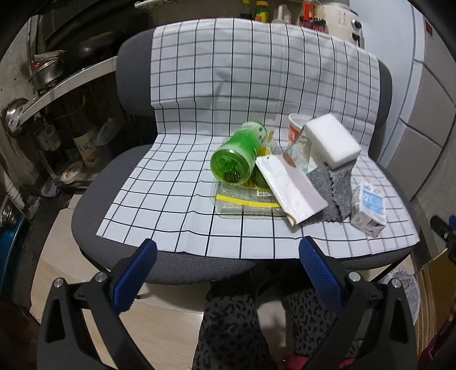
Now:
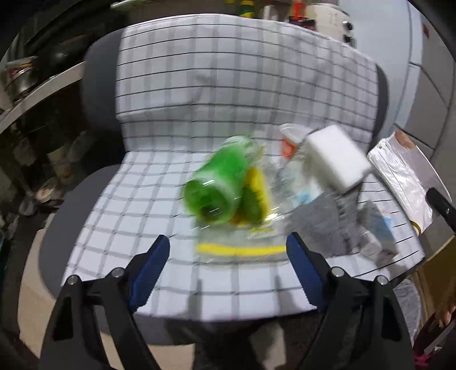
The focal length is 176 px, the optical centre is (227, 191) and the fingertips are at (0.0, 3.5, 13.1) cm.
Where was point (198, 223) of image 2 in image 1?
[216, 187]
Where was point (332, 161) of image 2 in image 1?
[324, 142]
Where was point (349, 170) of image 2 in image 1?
[338, 150]
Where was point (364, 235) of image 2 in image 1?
[355, 205]
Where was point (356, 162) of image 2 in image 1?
[345, 144]
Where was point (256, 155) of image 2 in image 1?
[266, 139]
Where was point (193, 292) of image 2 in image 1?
[210, 235]
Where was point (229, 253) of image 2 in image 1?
[242, 205]
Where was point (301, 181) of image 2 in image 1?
[302, 160]
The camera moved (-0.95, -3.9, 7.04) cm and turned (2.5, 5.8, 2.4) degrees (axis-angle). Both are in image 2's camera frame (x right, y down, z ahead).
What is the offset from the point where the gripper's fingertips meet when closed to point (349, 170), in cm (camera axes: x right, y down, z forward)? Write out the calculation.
Match in image 1: (338, 150)
Lens distortion: large, but it has little effect on this depth
Corrected for the turn = (338, 150) rotated by (-2.5, -5.8, -2.4) degrees = (312, 156)
Shift in x = 312 - 349 = -37 px
Pixels from centre = 312 - 227 = 85 px
Depth = (focal length * move right - pixels from centre * move ahead) / shift = (176 * (-0.95) - 85 * 7.04) / (-37) = (-167.2 - 598.4) / (-37) = -765.6 / (-37) = 20.7 cm
Right of the camera ≈ 17.5 cm
Down from the camera ≈ -3.0 cm
From the fingertips = (right, down, depth) - fingertips = (17.5, -3.0, 20.7) - (0.0, 3.5, 13.1) = (17.5, -6.5, 7.6) cm
Between the fingers? no
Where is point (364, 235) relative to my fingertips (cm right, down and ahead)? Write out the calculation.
Match in image 1: (355, 205)
Lens distortion: too large to triangulate
Depth by eye ≈ 20.7 cm
Right of the camera ≈ 21.4 cm
Down from the camera ≈ 6.8 cm
From the fingertips = (right, down, depth) - fingertips = (21.4, 6.8, 20.7) - (0.0, 3.5, 13.1) = (21.4, 3.3, 7.6) cm
Between the fingers? no
